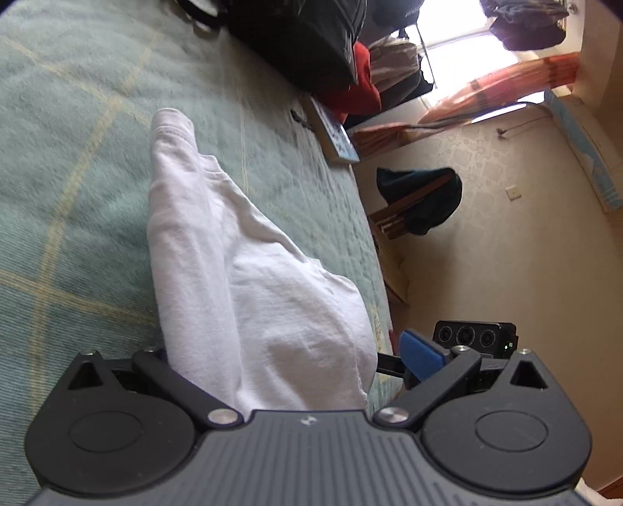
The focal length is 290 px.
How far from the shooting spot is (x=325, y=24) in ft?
1.361

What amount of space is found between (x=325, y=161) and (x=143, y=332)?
58.9 centimetres

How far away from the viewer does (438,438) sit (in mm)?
50

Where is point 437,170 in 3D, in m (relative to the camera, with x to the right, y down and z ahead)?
(0.600, -0.434, 1.223)

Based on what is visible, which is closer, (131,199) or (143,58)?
(131,199)

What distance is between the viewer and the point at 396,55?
1.541m

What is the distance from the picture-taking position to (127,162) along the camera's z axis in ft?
0.543

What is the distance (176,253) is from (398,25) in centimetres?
202.3

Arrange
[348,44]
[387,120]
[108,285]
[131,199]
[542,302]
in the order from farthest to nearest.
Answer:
[387,120] → [542,302] → [348,44] → [131,199] → [108,285]

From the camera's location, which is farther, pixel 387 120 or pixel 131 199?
pixel 387 120

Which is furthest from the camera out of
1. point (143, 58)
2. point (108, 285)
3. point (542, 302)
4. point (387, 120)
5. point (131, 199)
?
point (387, 120)

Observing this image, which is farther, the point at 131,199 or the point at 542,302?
the point at 542,302

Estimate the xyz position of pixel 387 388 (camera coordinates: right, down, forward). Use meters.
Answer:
(0.155, 0.248, 0.524)

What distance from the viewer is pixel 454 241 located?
5.188ft

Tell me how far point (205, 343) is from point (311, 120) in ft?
2.211

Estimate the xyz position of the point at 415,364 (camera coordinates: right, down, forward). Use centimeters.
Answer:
(4.7, 4.5, 11.9)

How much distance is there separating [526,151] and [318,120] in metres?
1.653

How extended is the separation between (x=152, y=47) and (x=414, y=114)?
217.9 cm

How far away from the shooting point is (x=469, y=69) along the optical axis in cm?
188.8

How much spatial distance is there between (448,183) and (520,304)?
792 mm

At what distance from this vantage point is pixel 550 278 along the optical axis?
1.218 metres

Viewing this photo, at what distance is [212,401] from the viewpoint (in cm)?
6.7

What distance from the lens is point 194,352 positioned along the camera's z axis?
0.317 ft
